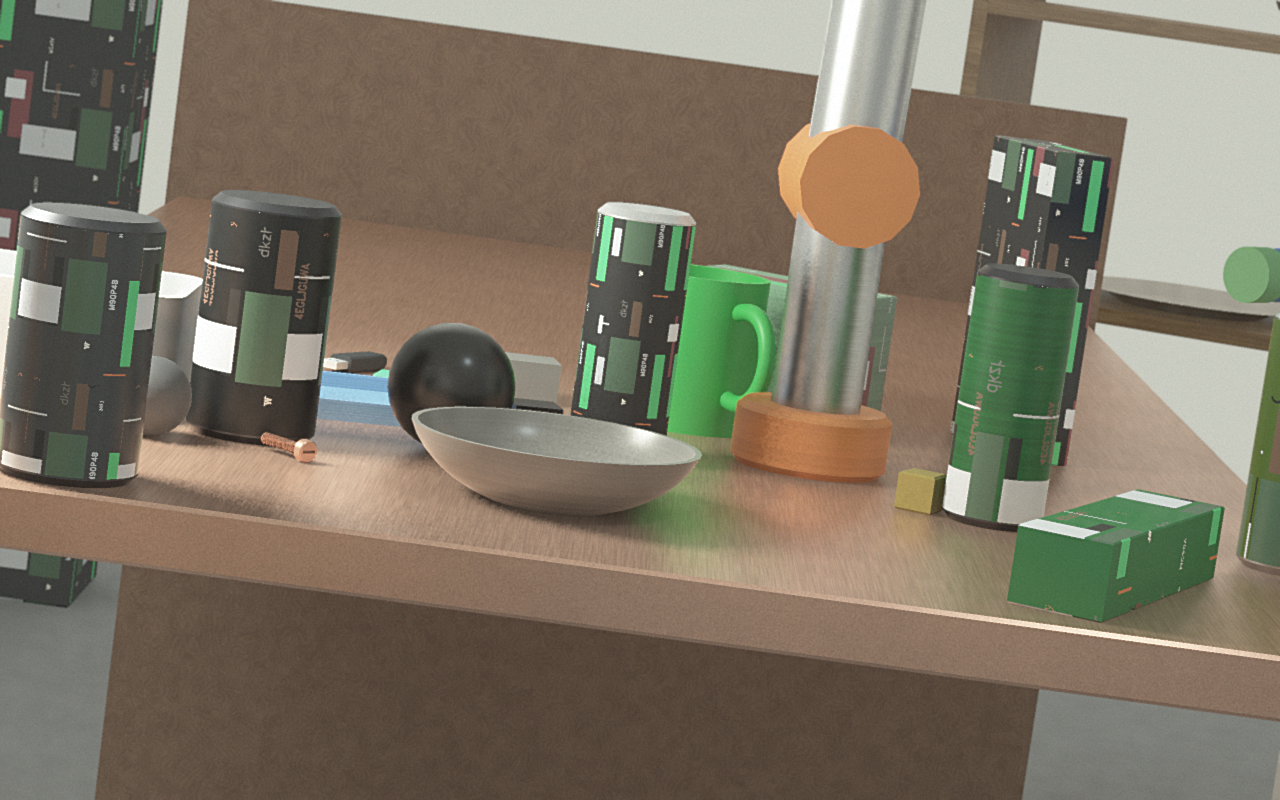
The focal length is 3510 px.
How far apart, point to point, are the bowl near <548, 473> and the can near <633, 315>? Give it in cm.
23
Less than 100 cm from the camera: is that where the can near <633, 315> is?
nope
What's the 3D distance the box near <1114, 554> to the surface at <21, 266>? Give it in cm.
51
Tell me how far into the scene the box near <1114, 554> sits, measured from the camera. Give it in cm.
160
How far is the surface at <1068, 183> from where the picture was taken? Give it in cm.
206
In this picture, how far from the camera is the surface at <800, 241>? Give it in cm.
191
